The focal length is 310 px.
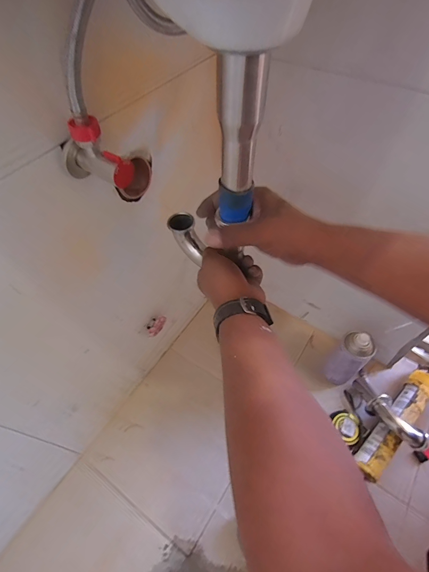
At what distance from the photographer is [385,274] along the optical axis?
1.026 ft

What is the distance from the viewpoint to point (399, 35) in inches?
12.95

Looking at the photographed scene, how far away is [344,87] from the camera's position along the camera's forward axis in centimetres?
39.7

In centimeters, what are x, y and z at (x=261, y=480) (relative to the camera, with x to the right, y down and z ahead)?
(3.2, 13.2, 20.7)

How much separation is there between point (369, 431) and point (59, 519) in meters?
0.640

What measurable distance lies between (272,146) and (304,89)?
10.0 cm

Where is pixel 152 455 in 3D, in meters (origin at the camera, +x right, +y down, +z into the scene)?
(-0.134, 0.366, 0.659)

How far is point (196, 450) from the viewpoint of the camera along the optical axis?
2.212ft

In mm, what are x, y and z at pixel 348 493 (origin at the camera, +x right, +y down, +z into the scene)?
(89, 137, 201)

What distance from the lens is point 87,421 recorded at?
65.5 cm

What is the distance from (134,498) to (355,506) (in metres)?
0.569

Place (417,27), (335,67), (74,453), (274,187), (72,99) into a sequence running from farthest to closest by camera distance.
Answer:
(74,453) → (274,187) → (335,67) → (417,27) → (72,99)

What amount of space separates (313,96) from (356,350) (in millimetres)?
452

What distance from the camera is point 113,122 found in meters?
0.365

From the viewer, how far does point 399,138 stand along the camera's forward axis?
410 millimetres

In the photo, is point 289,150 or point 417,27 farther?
point 289,150

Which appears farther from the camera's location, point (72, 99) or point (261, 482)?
point (72, 99)

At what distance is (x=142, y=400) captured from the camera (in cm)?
71.4

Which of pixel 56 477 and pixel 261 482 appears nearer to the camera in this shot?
pixel 261 482

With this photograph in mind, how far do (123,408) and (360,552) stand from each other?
0.606 m

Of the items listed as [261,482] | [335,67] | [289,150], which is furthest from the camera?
[289,150]

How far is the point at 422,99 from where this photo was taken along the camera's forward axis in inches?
14.04

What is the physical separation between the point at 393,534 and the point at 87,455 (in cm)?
60.8
